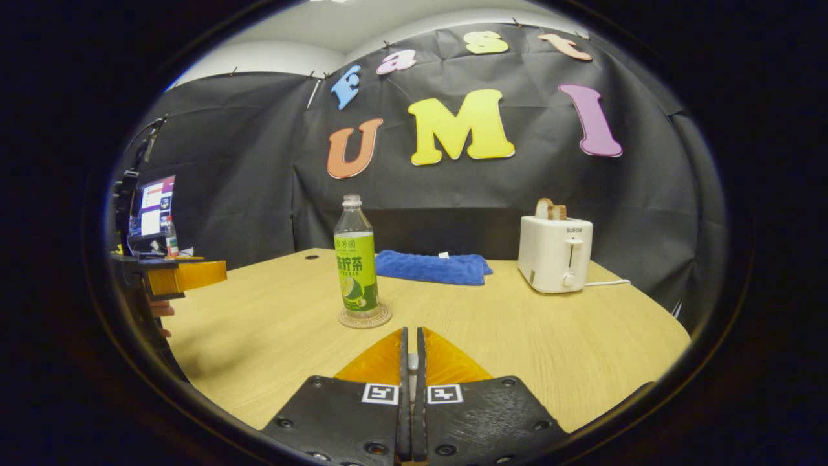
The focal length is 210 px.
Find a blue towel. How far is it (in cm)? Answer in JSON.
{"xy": [461, 269], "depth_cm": 54.8}
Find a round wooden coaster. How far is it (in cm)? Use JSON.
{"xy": [380, 318], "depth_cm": 31.9}
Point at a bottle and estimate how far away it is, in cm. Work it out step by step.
Position in the image: (352, 230)
Opposite edges: (336, 258), (374, 255)
Apparent span = √((374 - 336)² + (258 - 255)²) = 38 px
Real span ≈ 5.6 cm
Depth = focal length × real span / apparent span = 210 × 5.6 / 38 = 30.9 cm
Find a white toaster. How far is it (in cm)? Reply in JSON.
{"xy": [556, 240], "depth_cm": 33.9}
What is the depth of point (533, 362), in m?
0.184
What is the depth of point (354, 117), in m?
0.854
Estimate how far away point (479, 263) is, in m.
0.575
